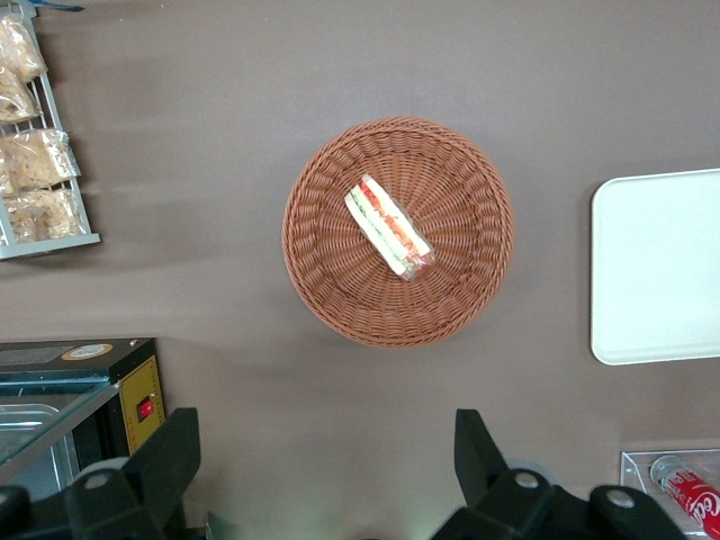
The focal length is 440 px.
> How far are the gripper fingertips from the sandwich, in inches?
~14.4 inches
